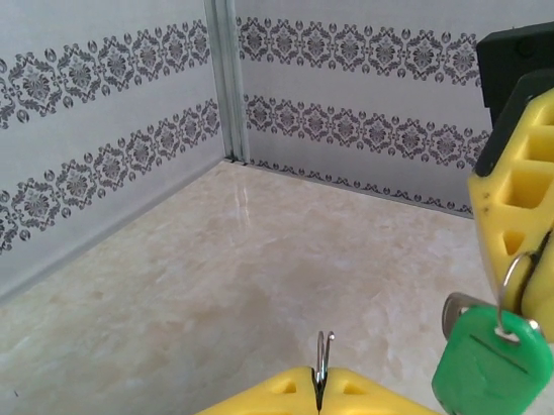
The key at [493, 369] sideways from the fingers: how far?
right: 0.040 m

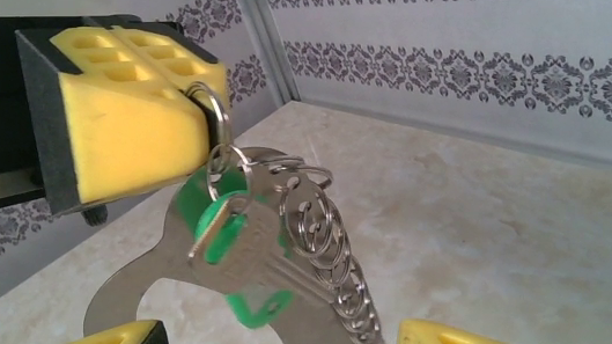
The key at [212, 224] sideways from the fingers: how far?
left: 0.017 m

